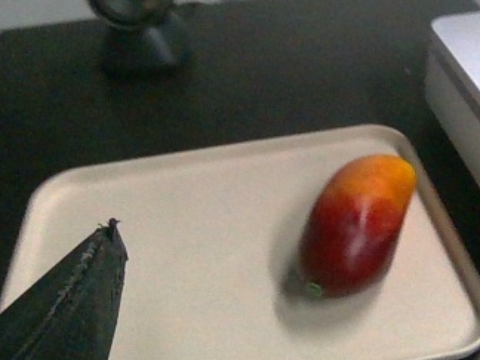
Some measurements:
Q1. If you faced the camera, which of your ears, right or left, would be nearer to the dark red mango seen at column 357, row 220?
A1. Left

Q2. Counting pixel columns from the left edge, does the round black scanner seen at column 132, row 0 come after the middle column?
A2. No

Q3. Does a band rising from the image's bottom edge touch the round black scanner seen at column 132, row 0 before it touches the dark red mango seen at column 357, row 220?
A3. No

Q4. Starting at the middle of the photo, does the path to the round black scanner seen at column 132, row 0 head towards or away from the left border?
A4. Towards

